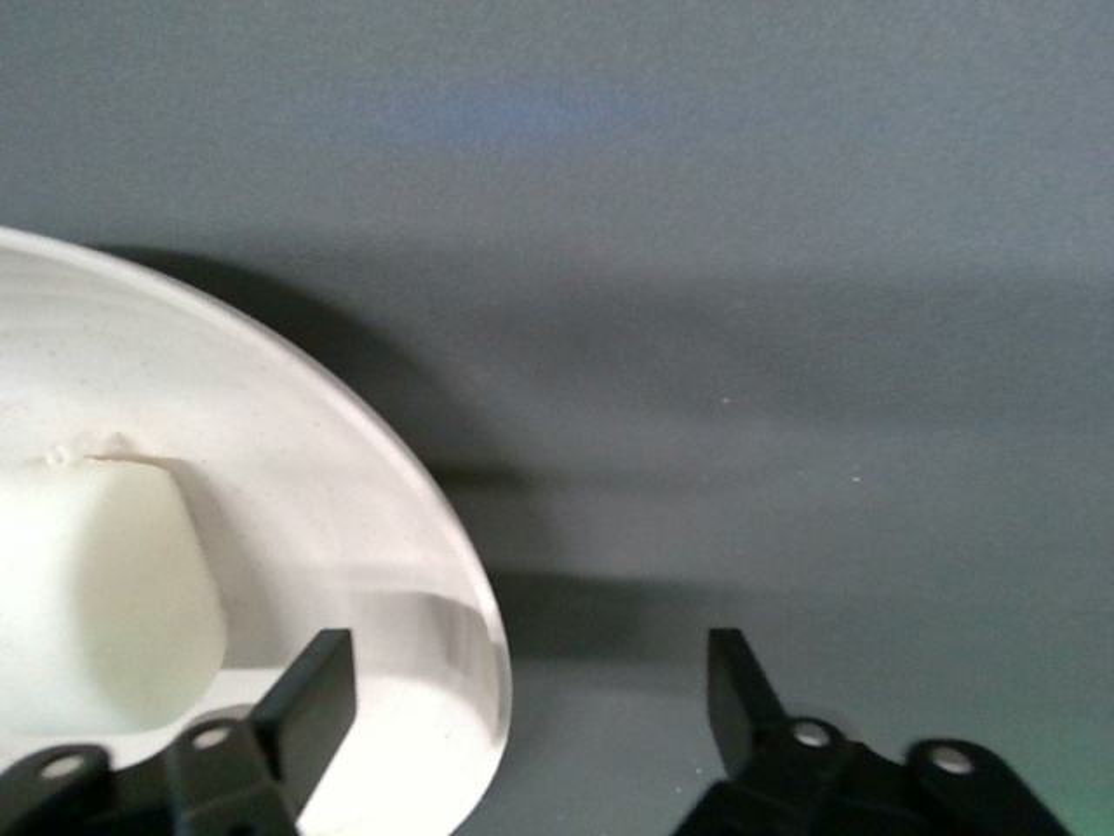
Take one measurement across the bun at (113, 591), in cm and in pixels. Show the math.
True span ≈ 5.7 cm
Edges: (113, 462), (113, 734)
Span in the image = 734 − 462 = 272 px
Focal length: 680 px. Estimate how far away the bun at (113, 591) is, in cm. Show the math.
Depth = focal length × true span / span in the image = 680 × 5.7 / 272 = 14.2 cm
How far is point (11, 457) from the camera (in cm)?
15.7
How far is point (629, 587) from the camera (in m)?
0.17
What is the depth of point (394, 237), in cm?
13.4
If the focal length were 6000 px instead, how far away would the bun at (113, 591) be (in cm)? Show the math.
Depth = focal length × true span / span in the image = 6000 × 5.7 / 272 = 125.7 cm
